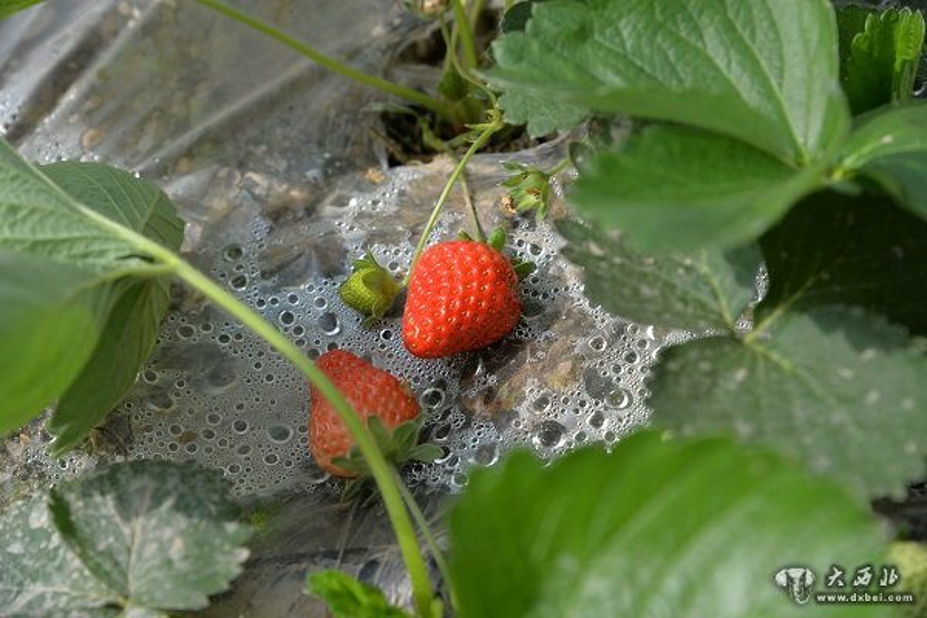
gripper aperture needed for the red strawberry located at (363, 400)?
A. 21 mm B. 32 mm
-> B
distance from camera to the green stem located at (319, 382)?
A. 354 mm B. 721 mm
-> A
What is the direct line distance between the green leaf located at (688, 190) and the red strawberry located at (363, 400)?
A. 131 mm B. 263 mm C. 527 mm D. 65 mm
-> A
